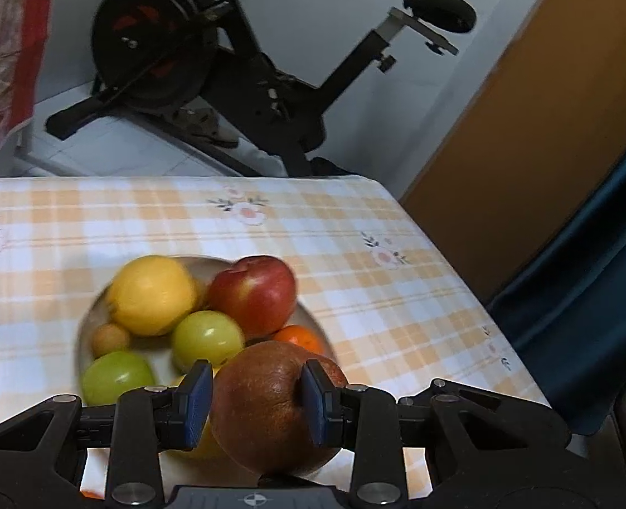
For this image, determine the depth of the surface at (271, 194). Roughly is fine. 19 in
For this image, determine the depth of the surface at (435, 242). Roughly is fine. 36 in
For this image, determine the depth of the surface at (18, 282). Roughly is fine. 10 in
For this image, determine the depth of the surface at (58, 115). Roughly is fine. 43 in
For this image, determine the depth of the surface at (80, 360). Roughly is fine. 9 in
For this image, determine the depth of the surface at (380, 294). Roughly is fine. 18 in
